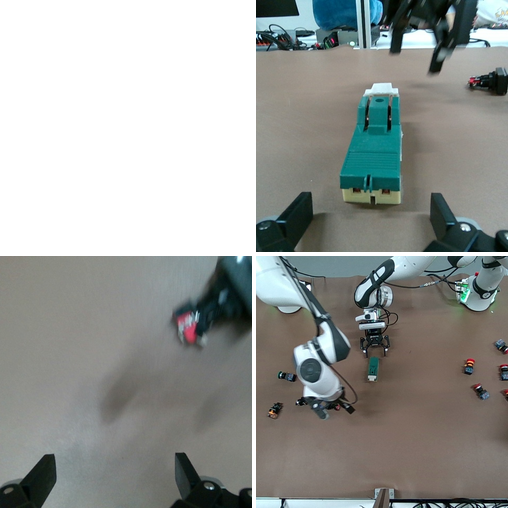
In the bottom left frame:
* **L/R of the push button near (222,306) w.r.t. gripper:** Right
